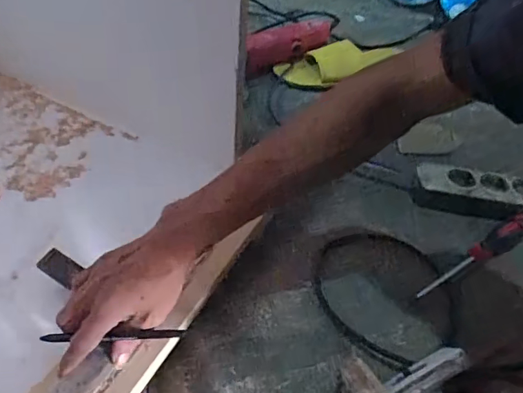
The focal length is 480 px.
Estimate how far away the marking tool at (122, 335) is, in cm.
44.6
